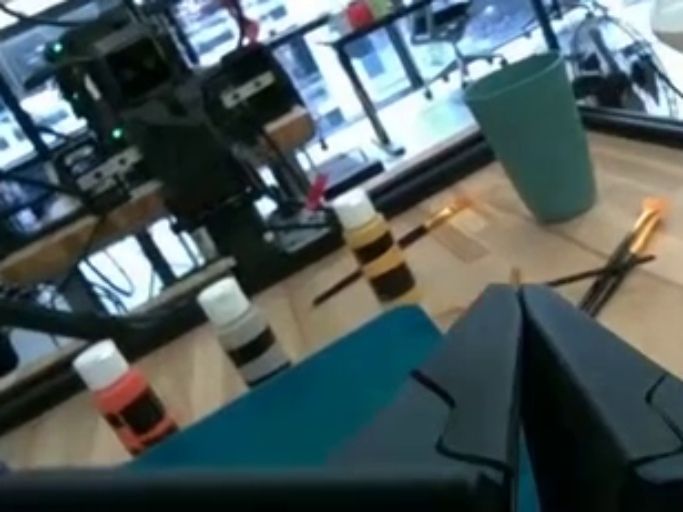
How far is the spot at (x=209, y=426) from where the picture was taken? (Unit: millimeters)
Depth: 419 mm.
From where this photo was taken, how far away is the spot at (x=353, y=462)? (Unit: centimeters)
Depth: 5.9 cm.
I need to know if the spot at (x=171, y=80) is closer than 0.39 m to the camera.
No
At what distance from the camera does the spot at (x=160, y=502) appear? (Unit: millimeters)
Maybe 38 mm.
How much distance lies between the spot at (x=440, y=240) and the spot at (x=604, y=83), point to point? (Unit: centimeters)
Roughly 220.9 cm in a straight line.
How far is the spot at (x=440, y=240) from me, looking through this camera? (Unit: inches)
25.9 in or so.
